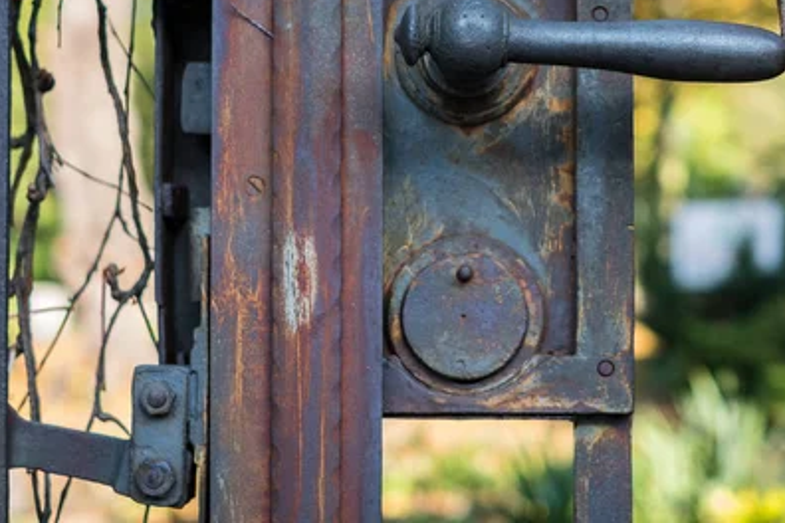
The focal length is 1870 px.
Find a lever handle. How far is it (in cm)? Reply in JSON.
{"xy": [593, 46], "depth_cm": 61.4}
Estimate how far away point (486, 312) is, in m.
0.642
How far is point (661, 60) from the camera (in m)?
0.614
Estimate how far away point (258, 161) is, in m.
0.635
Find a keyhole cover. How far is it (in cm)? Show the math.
Location: (464, 315)
Edges: (403, 331), (526, 302)
Size in the image = √((526 - 403)² + (331 - 302)²) = 126 px
True size ≈ 4.3 cm
Distance from the camera = focal length · true size / size in the image = 1870 · 4.3 / 126 = 63.8 cm
